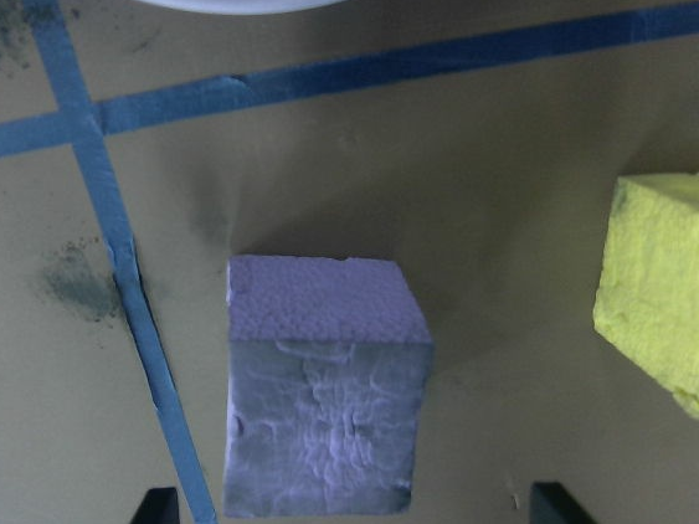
With the gripper opened to 100 millimetres, will the purple block located at (320, 390) fit between the fingers?
(A) No (B) Yes
-> (B)
How long is the purple block located at (320, 390) physically?
(A) 82 millimetres (B) 121 millimetres
-> (A)
Which lies at the greater depth: the purple block located at (320, 390) or the yellow block located at (657, 284)?
(A) the yellow block (B) the purple block
-> (A)
